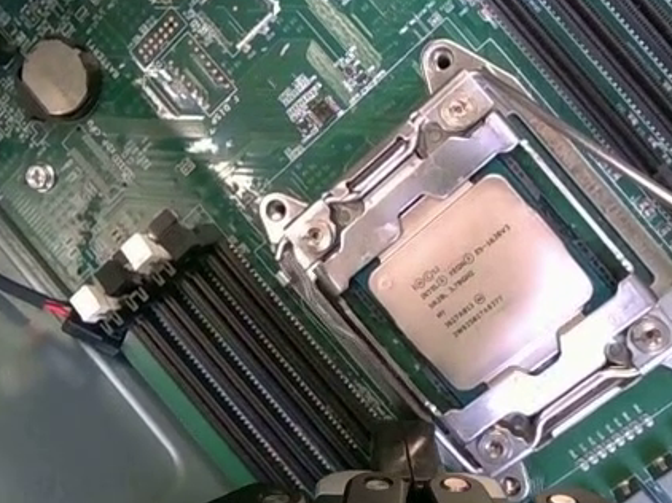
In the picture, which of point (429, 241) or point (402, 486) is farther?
point (429, 241)

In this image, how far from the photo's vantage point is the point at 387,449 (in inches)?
5.15

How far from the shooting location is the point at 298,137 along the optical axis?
163 mm

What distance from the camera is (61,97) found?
0.560ft

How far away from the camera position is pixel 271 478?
17.1 centimetres

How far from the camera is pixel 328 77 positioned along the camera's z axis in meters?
0.159

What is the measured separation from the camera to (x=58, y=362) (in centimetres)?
16.3

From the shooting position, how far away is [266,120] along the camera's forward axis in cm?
16.4

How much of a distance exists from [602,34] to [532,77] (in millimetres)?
18

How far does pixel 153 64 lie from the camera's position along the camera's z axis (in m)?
0.169

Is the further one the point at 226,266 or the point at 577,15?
the point at 226,266

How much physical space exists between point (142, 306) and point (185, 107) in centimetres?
5.5

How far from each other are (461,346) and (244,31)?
0.317 feet

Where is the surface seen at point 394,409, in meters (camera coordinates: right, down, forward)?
(0.015, 0.042, 0.164)

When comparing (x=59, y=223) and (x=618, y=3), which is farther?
(x=59, y=223)

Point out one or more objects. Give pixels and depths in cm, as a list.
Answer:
- green motherboard (242, 40): 16.3 cm
- cpu (480, 287): 14.8 cm

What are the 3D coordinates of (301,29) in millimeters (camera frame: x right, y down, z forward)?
(-9, -56, 159)

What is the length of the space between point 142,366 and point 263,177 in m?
0.064
